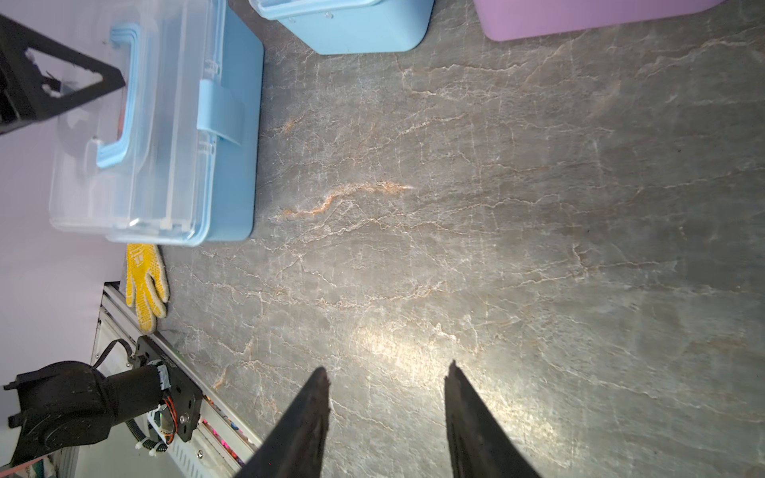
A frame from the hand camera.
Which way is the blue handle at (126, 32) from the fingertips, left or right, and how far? 25.3 centimetres left.
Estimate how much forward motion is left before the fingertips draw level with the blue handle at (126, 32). 24.9 centimetres.
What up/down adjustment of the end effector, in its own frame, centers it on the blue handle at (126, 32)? 13.5 centimetres up.
